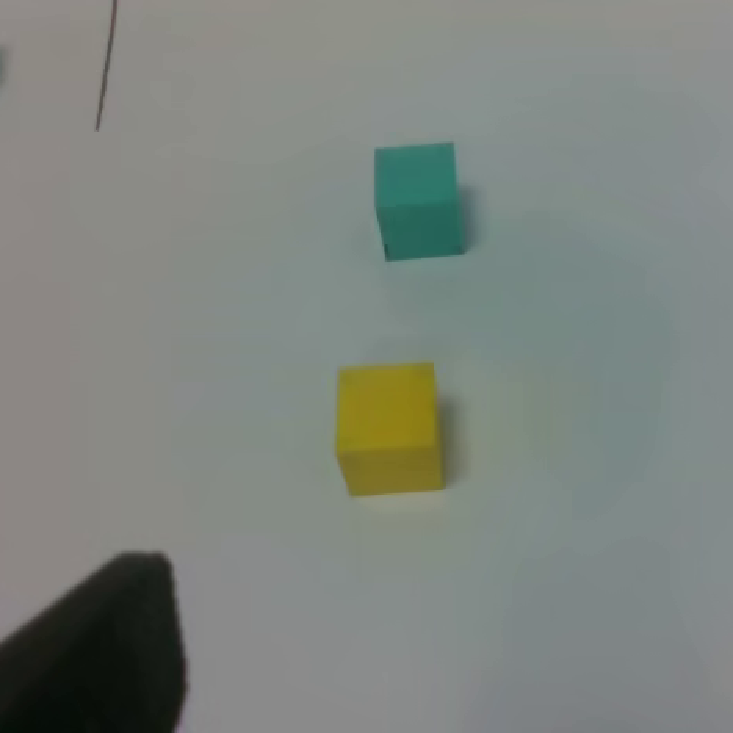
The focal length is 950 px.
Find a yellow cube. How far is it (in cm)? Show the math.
Pixel: (386, 420)
Endpoints: (382, 366), (392, 491)
Apparent size = sqrt((392 - 382)^2 + (491 - 366)^2) = 125 px
True size ≈ 5.1 cm
Distance = focal length * true size / apparent size = 950 * 5.1 / 125 = 38.8 cm
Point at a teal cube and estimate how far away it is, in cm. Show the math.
Pixel: (417, 199)
Endpoints: (413, 145), (423, 258)
Apparent size = sqrt((423 - 413)^2 + (258 - 145)^2) = 113 px
True size ≈ 5.4 cm
Distance = focal length * true size / apparent size = 950 * 5.4 / 113 = 45.4 cm
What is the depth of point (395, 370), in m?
0.378
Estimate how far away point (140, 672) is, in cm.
10.7
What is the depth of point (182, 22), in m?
0.600
